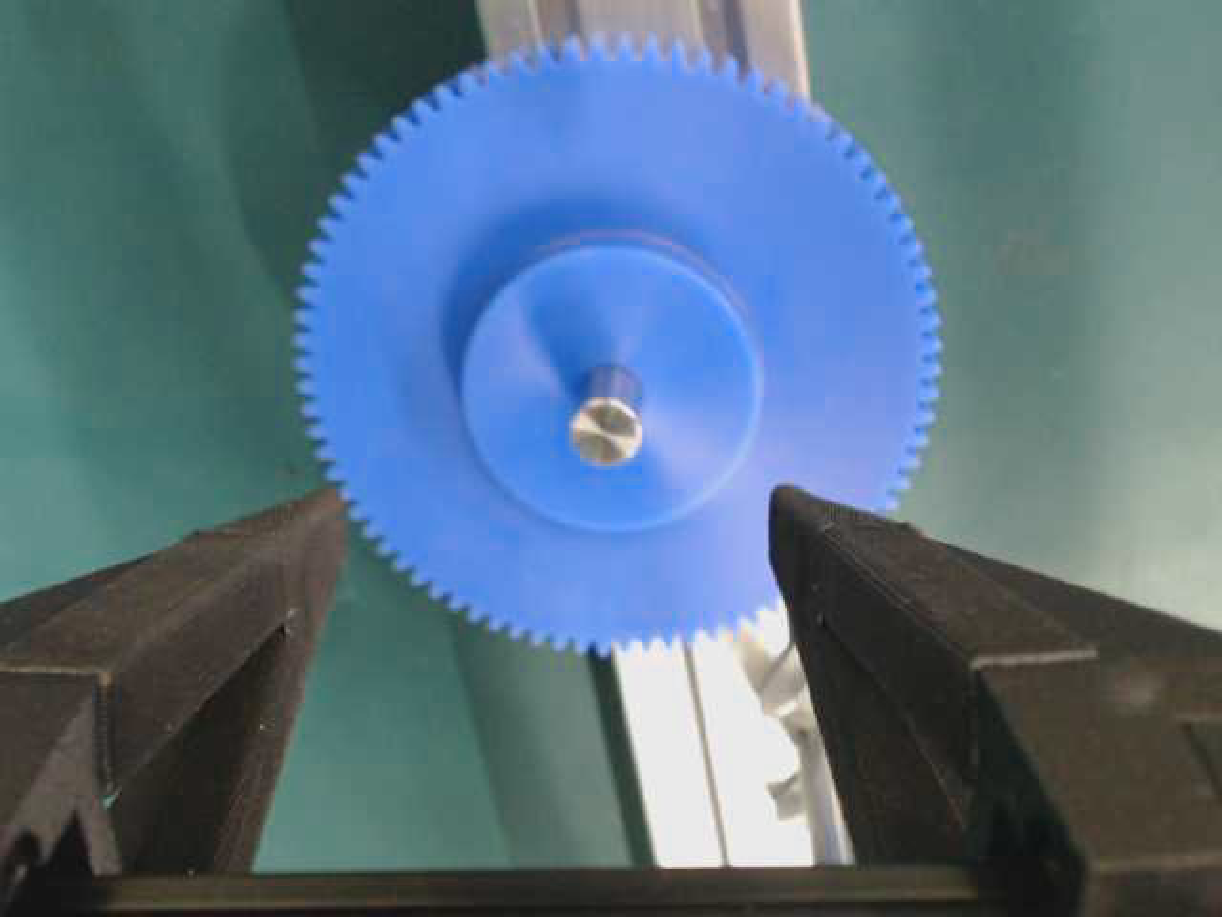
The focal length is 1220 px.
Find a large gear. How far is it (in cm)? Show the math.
Pixel: (642, 214)
Opposite edges: (366, 532), (855, 144)
Span in pixels = √((855 − 366)² + (532 − 144)²) = 624 px
Actual span ≈ 11.5 cm
Depth = focal length × actual span ÷ span in pixels = 1220 × 11.5 ÷ 624 = 22.5 cm
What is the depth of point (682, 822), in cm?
28.5
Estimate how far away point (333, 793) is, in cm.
32.3
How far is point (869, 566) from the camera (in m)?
0.123
